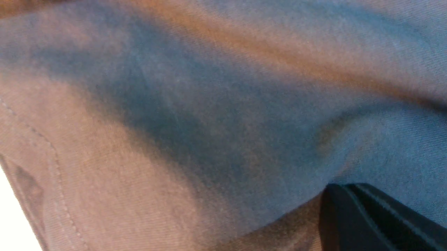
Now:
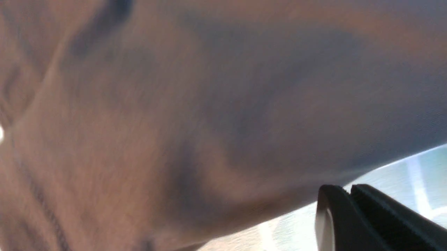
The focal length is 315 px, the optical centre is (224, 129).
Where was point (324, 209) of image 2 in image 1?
on the gripper
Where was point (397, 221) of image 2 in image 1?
on the gripper
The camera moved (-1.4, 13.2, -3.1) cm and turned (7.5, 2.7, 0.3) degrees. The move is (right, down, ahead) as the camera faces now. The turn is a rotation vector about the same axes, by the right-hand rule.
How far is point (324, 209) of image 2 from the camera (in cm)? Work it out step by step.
In image 1: it moves with the camera, so can't triangulate
Depth ~ 10.8 cm
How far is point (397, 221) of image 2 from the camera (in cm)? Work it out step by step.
In image 1: it moves with the camera, so can't triangulate
Depth ~ 9.1 cm
